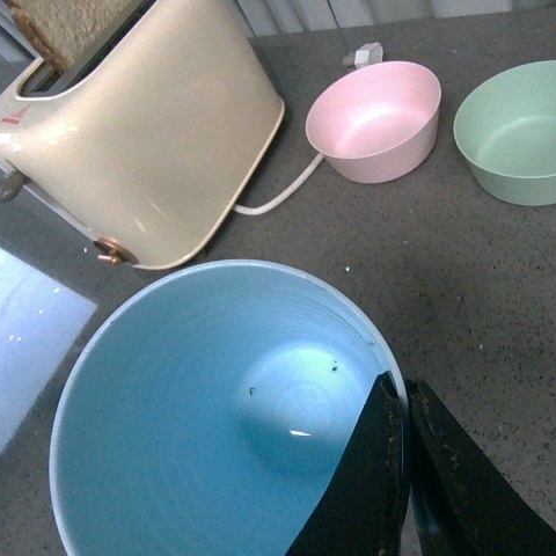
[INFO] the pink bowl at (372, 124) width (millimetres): 113
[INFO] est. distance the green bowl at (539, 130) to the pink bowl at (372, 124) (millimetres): 145
